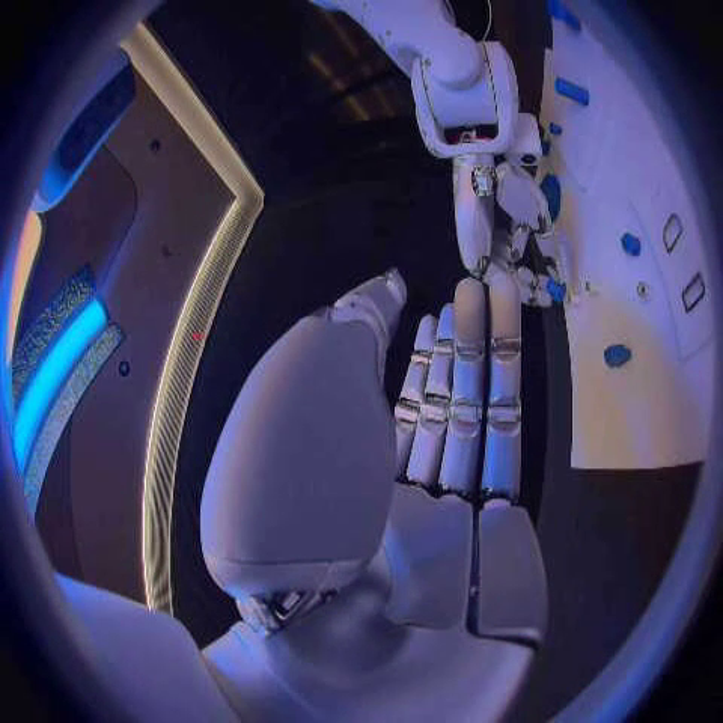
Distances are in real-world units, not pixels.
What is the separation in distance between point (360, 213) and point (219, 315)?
989 mm

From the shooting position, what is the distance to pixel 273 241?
43.84 inches

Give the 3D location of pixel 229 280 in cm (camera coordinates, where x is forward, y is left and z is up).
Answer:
(116.9, 92.5, 43.9)

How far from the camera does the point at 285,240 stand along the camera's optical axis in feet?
3.504

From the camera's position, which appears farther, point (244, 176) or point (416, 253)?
point (244, 176)

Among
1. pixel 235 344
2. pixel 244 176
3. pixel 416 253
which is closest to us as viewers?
pixel 416 253

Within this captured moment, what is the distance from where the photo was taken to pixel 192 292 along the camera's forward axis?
962 mm

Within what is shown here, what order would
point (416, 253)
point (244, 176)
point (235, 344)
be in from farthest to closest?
point (244, 176) > point (235, 344) > point (416, 253)

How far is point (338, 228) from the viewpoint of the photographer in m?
0.931

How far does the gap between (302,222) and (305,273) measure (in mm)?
372

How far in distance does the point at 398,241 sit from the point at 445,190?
336 millimetres

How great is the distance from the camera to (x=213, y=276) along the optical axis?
107.7cm

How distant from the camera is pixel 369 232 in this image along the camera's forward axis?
2.781 ft

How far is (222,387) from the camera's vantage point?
35.13 inches

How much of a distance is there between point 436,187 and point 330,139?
0.815 metres

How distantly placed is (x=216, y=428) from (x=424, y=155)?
1.611 m

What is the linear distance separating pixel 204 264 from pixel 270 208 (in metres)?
0.612

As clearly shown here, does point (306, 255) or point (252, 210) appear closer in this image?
point (306, 255)

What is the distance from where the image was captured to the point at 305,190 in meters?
1.189

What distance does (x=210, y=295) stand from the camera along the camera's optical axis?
3.492ft

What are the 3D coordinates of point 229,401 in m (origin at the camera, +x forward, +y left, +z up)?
(0.846, 0.652, -0.155)

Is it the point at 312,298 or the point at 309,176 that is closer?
the point at 312,298

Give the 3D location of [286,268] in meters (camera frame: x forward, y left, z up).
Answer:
(0.972, 0.406, 0.384)
